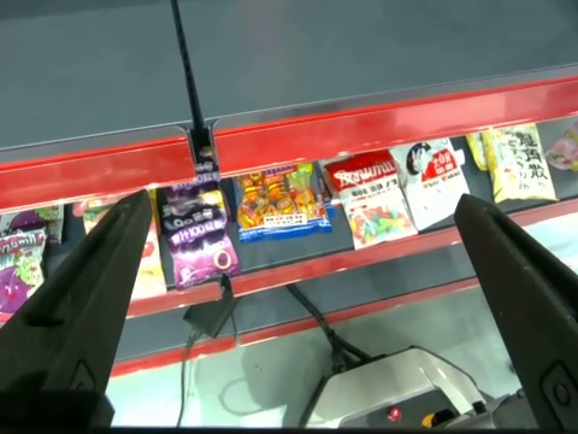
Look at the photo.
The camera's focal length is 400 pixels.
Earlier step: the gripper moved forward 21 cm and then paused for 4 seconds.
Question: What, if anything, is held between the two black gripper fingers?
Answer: Nothing

Question: Say which is more distant from the camera: pixel (247,367) or the sweet packets @ (277,206). Answer in a sentence.
Answer: Between the sweet packets @ (277,206) and pixel (247,367), the one that lies farther from the camera is pixel (247,367).

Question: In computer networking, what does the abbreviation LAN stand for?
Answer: Local area network

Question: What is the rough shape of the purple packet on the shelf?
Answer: Roughly rectangular

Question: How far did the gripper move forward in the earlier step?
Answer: 21 cm

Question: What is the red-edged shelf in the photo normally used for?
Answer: It is used to store and display goods.

